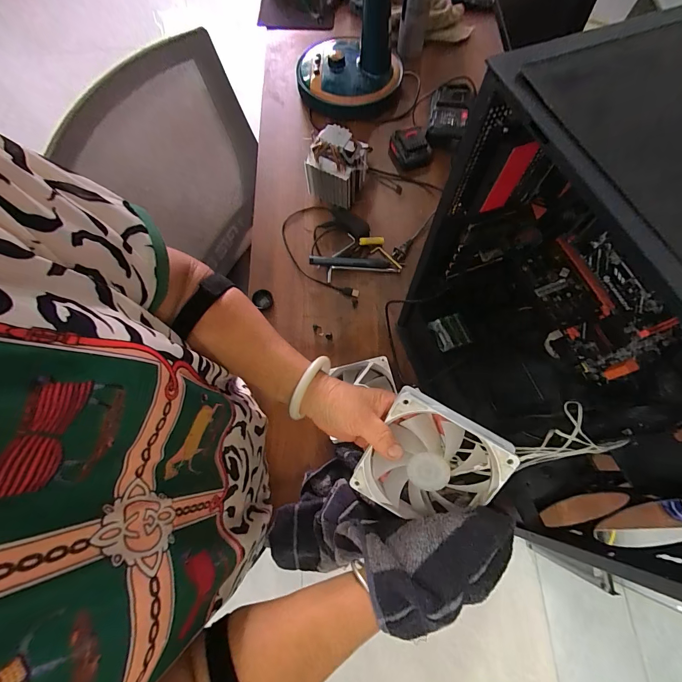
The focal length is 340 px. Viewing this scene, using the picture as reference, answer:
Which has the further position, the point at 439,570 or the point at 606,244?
the point at 606,244

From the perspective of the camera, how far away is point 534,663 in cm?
106.3

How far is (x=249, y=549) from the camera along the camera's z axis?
1.114 feet

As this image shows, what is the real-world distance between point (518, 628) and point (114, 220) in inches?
60.00

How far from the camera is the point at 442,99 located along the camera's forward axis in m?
0.762

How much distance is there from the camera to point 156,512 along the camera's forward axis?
0.754 ft

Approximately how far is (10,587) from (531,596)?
56.16 inches

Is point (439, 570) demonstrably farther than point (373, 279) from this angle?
No

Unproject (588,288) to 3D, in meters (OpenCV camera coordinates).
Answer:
(0.285, -0.060, 0.395)

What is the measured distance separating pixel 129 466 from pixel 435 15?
3.666 ft

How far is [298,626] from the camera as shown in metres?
0.301

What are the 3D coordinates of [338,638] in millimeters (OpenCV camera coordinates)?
(-2, 255, 296)

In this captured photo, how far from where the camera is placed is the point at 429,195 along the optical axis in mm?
735

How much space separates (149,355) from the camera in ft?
0.760

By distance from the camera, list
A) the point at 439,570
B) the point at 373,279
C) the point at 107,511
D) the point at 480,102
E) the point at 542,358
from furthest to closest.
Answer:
the point at 373,279
the point at 542,358
the point at 439,570
the point at 480,102
the point at 107,511

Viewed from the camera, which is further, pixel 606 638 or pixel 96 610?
pixel 606 638

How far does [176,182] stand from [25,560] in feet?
2.587

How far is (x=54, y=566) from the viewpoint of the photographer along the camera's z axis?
0.564 feet

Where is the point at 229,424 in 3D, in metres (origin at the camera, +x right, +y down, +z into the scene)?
(-0.112, 0.084, 0.347)

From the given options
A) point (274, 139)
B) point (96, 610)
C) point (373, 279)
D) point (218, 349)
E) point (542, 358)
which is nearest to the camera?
point (96, 610)

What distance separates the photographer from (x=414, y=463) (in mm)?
339

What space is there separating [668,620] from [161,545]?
1.001 metres

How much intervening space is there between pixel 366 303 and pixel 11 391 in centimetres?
53.7
